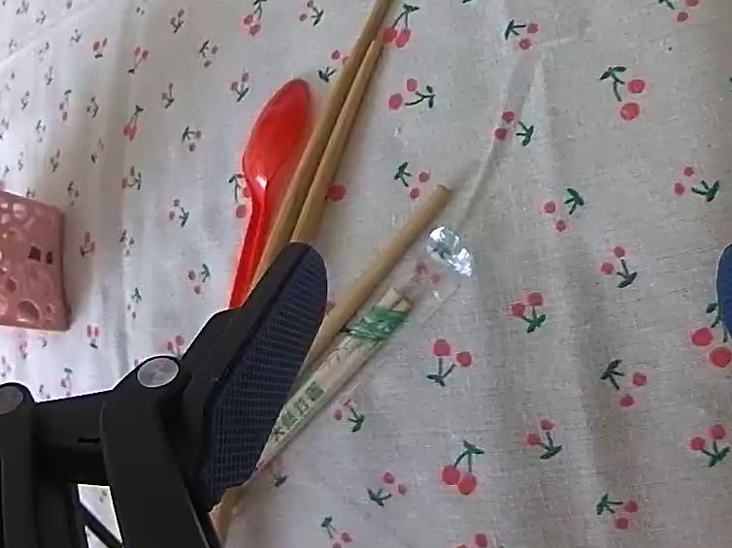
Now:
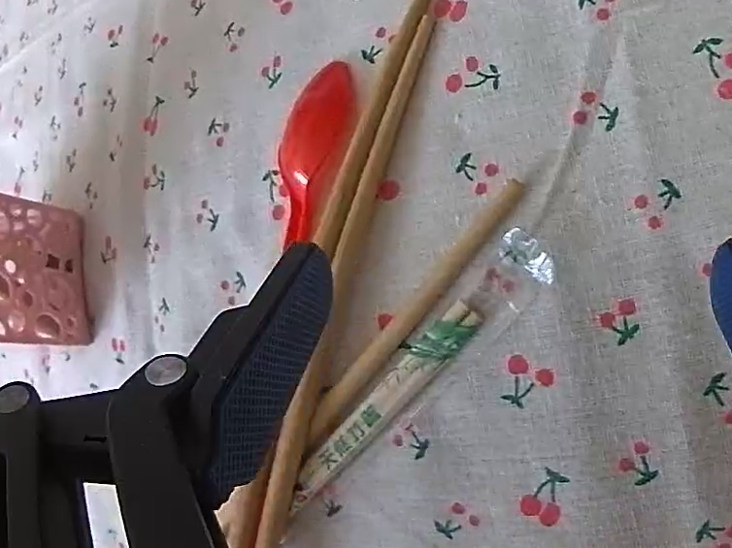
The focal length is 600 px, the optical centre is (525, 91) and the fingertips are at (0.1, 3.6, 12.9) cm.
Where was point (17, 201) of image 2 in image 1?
[5, 195]
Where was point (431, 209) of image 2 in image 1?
[371, 210]
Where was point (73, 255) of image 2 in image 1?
[53, 248]
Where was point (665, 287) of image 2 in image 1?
[569, 282]
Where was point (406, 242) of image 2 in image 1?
[348, 239]
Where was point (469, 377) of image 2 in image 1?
[399, 358]
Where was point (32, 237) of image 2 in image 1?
[17, 229]
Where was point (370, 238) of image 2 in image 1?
[319, 235]
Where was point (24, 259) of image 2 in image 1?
[9, 249]
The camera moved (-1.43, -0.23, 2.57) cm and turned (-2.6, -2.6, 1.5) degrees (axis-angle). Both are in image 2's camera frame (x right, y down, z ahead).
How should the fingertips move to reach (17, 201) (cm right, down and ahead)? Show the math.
In image 1: (5, 195)
Lens distortion: too large to triangulate
Depth ≈ 19.4 cm
Right of the camera ≈ -22.9 cm
Down from the camera ≈ 4.9 cm
Offset = (right, down, depth) - fingertips = (-22.9, 4.9, 19.4) - (0.1, 3.6, 12.9) = (-23.0, 1.3, 6.5) cm
Would closing now pinch that exact spot? no
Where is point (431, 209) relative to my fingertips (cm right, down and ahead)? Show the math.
In image 1: (371, 210)
Lens distortion: too large to triangulate
Depth ≈ 17.3 cm
Right of the camera = (x - centre x) · depth / focal length = (431 - 525) · 17.3 / 600 = -2.7 cm
Down from the camera = (y - centre y) · depth / focal length = (209 - 91) · 17.3 / 600 = 3.4 cm
Offset = (right, down, depth) - fingertips = (-2.7, 3.4, 17.3) - (0.1, 3.6, 12.9) = (-2.8, -0.2, 4.4) cm
Would closing now pinch that exact spot? no
